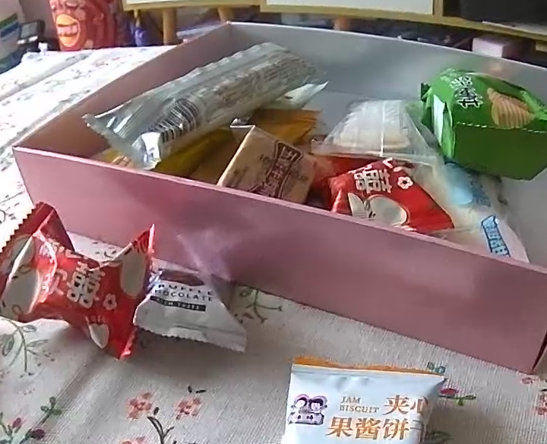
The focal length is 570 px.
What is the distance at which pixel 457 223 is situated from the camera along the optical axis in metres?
0.210

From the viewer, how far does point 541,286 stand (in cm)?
15.8

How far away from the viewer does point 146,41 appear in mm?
1436

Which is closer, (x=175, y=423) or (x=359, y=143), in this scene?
(x=175, y=423)

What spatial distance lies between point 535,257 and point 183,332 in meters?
0.150

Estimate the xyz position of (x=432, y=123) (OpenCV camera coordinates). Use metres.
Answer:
(0.081, -0.053, 0.285)

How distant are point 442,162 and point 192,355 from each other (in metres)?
0.136

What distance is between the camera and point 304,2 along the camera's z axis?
1.140 meters

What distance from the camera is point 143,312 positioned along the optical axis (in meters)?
0.181

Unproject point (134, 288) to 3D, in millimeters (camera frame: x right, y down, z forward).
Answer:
(-50, 22, 198)

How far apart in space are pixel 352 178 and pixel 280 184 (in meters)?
0.031

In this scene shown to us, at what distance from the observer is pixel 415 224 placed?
0.208 metres

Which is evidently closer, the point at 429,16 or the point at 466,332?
the point at 466,332

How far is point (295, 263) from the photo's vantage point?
0.677 feet

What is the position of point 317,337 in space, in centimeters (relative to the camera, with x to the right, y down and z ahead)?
(1.6, 4.2, 20.2)

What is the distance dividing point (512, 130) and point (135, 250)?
15.7cm

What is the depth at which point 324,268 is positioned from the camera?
200mm

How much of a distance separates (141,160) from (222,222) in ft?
0.195

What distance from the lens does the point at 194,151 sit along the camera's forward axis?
25.9 cm

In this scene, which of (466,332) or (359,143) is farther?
(359,143)

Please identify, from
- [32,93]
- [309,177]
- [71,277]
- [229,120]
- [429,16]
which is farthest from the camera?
[429,16]

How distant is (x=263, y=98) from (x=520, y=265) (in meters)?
0.179

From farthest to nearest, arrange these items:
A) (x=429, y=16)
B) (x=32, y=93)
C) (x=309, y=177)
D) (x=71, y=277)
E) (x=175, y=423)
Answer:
(x=429, y=16) > (x=32, y=93) > (x=309, y=177) > (x=71, y=277) > (x=175, y=423)
